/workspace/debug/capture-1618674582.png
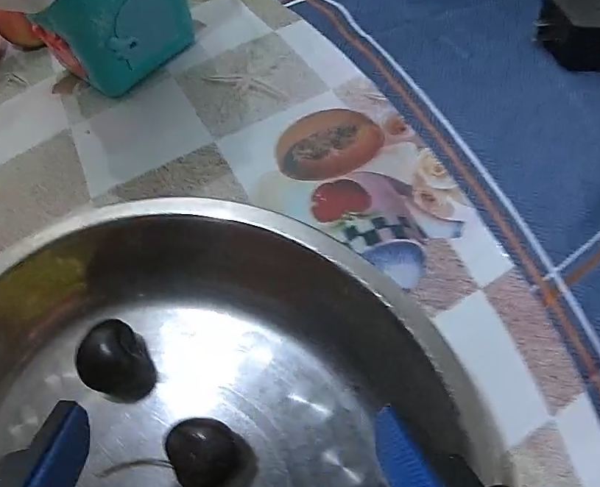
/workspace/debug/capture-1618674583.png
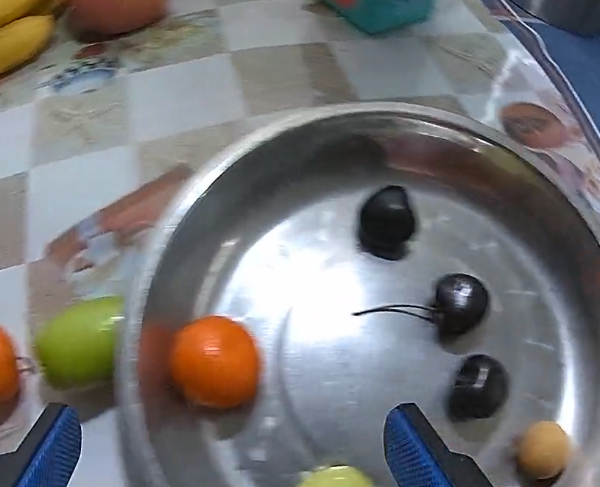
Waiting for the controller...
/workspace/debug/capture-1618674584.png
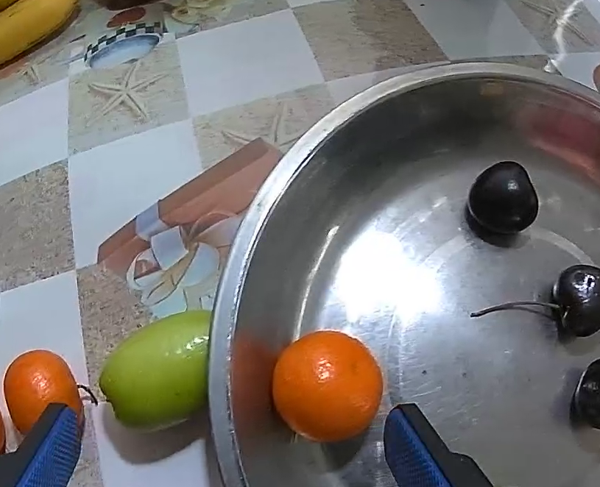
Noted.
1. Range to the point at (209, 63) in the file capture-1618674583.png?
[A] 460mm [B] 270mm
B
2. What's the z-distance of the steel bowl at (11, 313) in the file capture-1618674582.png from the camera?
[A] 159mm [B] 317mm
A
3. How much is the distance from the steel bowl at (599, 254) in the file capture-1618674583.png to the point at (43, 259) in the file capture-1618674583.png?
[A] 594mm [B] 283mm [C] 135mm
B
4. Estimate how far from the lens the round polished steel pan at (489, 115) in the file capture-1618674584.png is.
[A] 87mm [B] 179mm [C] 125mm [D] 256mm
B
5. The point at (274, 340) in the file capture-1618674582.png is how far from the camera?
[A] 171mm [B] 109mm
A
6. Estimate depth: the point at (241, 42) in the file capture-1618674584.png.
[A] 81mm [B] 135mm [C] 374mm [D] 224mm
D
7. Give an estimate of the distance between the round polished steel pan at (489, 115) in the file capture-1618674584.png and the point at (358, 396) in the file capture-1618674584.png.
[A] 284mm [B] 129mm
B
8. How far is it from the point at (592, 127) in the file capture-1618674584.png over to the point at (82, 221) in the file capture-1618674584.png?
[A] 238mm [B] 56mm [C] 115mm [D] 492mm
A
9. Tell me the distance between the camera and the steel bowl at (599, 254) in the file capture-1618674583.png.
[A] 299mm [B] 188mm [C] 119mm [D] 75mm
B
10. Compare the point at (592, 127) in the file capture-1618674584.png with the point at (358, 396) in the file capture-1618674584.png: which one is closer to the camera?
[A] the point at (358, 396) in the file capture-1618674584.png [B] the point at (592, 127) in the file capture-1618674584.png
A
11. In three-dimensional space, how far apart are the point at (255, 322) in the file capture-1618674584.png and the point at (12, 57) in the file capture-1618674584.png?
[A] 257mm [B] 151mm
A
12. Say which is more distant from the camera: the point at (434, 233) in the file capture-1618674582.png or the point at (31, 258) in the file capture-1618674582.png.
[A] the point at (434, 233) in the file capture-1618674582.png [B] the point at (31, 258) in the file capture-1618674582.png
A
